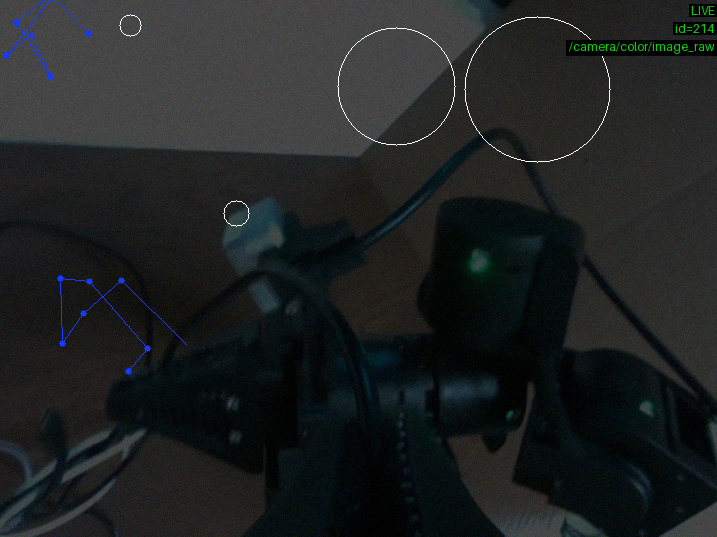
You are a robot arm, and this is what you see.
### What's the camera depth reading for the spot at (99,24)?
Estimated at 46.4 centimeters.

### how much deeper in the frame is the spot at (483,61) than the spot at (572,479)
Estimated 65.1 centimeters.

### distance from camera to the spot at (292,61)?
Somewhere near 65.8 centimeters.

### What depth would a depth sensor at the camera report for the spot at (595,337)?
Close to 81.9 centimeters.

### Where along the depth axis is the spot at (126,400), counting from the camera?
Somewhere near 23.0 centimeters.

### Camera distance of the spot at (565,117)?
That's 78.8 centimeters.

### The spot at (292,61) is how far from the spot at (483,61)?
It comes to 37.9 centimeters.

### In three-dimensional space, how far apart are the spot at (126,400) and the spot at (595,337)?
Around 78.6 centimeters.

